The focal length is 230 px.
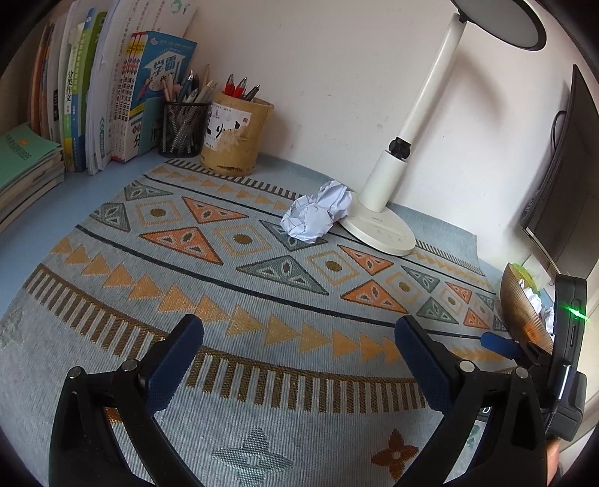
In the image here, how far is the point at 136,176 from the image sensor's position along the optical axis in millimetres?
245

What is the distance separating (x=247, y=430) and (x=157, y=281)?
123 millimetres

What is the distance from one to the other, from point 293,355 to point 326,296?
0.232ft

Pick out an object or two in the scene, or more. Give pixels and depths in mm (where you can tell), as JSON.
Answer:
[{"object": "mesh pen holder", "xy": [184, 127]}, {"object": "dark monitor", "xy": [562, 180]}, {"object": "white desk lamp", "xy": [386, 221], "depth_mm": 352}, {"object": "bowl", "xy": [524, 307]}, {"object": "bamboo pen cup", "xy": [234, 135], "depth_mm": 285}]

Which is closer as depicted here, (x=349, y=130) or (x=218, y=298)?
(x=218, y=298)

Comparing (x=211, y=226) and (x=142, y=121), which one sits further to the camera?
(x=142, y=121)

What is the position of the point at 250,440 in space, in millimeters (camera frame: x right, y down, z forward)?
(-26, 107, 94)

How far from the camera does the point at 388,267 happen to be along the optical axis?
0.921 ft

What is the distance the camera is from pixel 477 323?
10.03 inches

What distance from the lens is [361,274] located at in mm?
250

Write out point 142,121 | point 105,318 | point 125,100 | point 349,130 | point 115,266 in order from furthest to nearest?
point 349,130 > point 142,121 > point 125,100 > point 115,266 > point 105,318

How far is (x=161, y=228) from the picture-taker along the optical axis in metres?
0.196

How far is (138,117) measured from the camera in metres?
0.242

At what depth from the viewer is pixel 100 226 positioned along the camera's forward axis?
0.537 feet

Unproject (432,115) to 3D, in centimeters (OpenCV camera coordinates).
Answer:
(25.3, -25.1, 32.0)

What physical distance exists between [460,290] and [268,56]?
0.513 meters

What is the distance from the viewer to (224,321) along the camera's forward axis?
5.97 inches

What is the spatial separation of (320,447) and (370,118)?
0.441 metres
